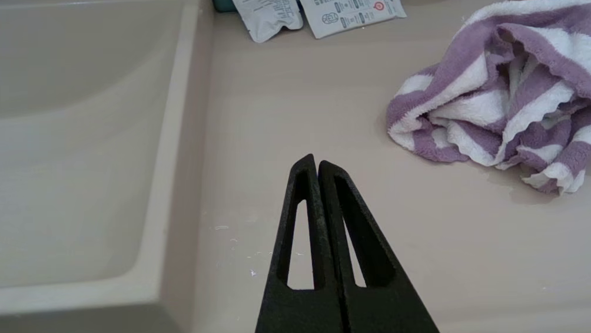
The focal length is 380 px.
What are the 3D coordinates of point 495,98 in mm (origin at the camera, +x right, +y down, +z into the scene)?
(160, -54, 298)

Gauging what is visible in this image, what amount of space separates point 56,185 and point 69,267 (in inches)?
3.92

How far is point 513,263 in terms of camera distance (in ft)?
0.81

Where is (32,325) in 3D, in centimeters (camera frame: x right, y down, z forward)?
(-14.3, 8.7, 19.5)

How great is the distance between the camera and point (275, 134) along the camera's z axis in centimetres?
32.9

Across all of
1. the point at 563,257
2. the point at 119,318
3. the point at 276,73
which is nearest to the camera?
the point at 119,318

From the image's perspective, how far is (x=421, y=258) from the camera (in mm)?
253

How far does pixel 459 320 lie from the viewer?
0.744 ft

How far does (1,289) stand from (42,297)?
0.082 ft

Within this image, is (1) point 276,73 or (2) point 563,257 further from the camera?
(1) point 276,73

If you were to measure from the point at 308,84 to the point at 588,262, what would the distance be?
26.5 centimetres

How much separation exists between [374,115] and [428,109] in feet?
0.19

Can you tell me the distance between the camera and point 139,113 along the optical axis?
376 mm

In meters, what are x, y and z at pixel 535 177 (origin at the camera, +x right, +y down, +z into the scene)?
(0.176, 0.008, 0.270)

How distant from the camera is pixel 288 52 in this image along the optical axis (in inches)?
15.76

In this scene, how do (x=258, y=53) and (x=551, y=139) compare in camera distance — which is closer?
(x=551, y=139)

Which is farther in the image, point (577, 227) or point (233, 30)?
point (233, 30)

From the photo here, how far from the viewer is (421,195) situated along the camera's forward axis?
0.28 m

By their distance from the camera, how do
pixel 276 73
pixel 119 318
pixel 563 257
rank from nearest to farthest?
pixel 119 318 < pixel 563 257 < pixel 276 73

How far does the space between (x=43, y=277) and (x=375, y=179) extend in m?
0.27

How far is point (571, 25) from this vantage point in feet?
0.93

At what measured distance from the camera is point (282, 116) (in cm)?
34.2

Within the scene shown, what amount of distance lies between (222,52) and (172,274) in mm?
268
